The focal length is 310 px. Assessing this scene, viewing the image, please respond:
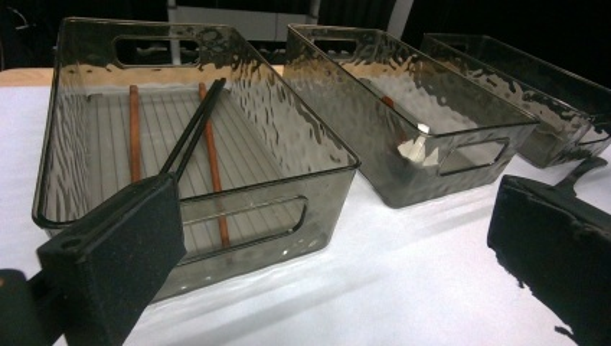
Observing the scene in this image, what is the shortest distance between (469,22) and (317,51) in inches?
50.62

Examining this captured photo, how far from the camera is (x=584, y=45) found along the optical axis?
3.170 feet

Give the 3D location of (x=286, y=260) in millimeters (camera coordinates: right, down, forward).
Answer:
(-12, 58, 210)

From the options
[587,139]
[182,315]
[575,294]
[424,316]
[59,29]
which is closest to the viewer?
[575,294]

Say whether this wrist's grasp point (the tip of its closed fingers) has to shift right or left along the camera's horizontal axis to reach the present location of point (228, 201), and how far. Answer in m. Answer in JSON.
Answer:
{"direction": "left", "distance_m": 0.046}

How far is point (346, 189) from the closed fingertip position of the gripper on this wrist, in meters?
0.078

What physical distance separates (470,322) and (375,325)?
0.217 feet

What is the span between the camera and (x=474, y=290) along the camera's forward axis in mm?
220

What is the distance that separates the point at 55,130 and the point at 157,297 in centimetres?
10.4

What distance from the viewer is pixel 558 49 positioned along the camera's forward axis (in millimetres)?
1045

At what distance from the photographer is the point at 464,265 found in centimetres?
23.7

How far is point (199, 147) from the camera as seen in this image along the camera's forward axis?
28.7 cm

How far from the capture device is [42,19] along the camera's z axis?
1384 mm

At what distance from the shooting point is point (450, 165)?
344mm

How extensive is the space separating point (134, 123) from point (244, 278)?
0.644 feet

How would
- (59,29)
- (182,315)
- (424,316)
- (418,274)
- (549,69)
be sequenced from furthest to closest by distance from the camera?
(549,69), (59,29), (418,274), (424,316), (182,315)

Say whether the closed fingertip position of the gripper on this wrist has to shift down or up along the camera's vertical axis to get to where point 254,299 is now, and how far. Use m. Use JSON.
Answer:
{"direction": "down", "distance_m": 0.069}

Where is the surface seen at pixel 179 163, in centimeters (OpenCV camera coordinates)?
(-10.6, -0.8, 26.5)

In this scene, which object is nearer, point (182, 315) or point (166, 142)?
point (182, 315)

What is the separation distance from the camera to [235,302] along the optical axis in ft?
0.598

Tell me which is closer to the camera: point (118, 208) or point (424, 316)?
point (118, 208)

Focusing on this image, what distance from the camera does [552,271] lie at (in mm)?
66

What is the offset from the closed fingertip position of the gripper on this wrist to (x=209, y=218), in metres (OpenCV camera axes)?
(-0.056, 0.015, 0.037)

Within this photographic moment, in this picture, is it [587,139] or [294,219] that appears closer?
[294,219]

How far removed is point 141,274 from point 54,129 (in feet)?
0.466

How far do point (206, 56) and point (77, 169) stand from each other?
0.674ft

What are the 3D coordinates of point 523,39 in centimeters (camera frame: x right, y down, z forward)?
(81.3, -49.5, 114.7)
